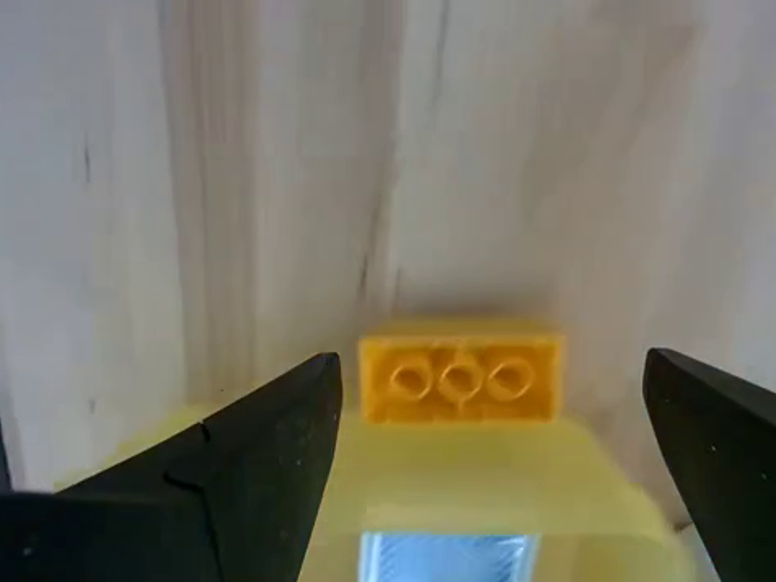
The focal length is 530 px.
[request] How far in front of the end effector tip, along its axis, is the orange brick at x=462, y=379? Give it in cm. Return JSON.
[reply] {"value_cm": 5.5}
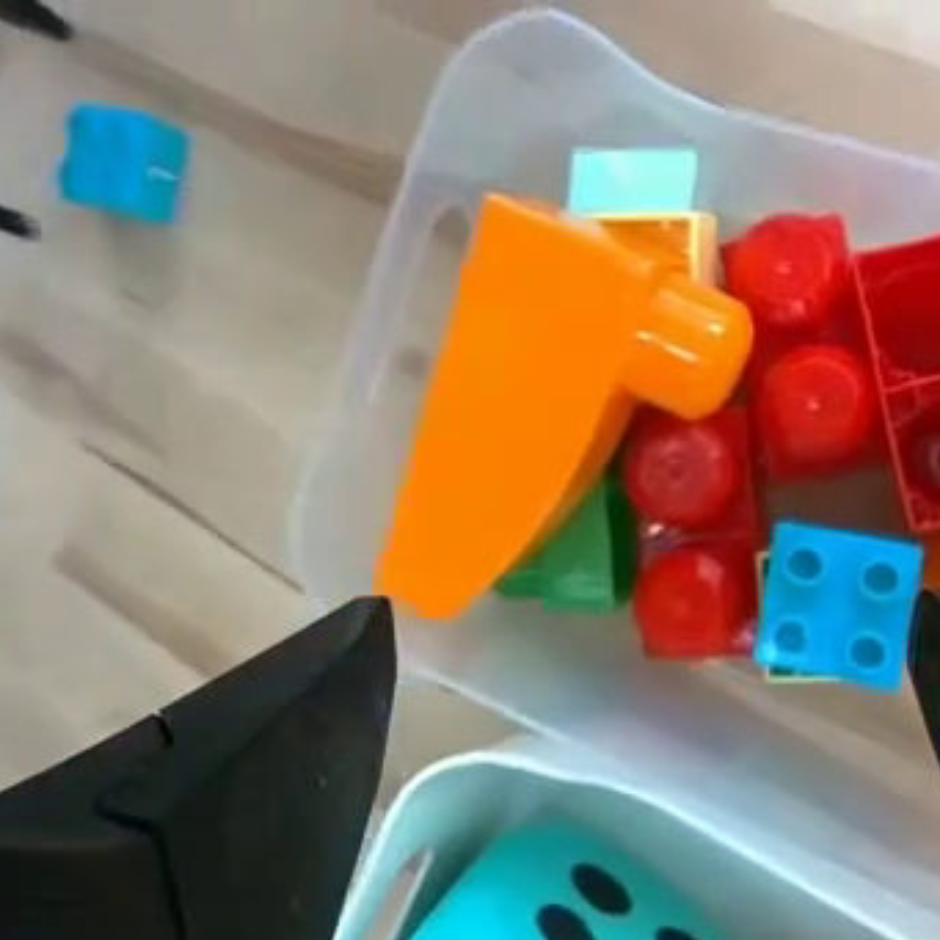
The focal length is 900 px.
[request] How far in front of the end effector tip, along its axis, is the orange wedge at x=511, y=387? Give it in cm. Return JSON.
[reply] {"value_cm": 8.9}
